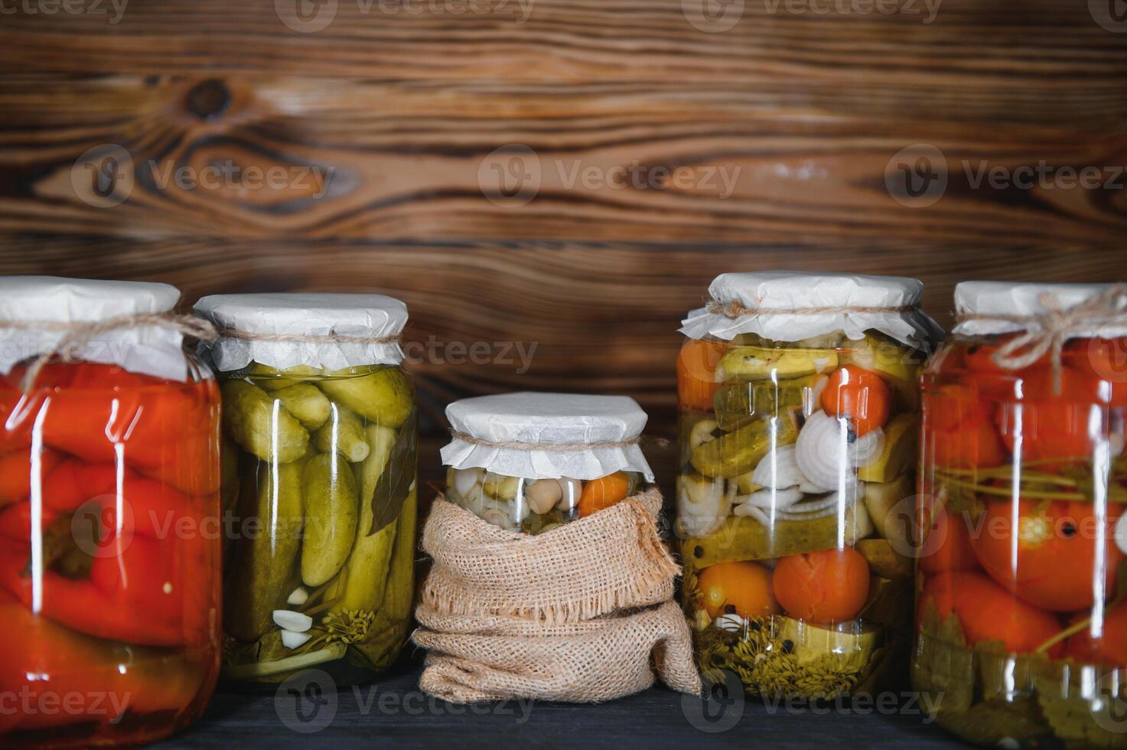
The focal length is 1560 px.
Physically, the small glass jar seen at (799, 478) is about 7.6 inches in length.
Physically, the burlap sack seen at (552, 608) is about 4.8 inches in length.
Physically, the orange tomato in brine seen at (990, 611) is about 2.5 inches in length.
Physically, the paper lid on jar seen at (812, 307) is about 4.4 inches in length.
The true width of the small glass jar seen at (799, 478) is 4.3 inches.
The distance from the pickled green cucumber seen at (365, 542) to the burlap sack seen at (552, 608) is 3.7 inches.
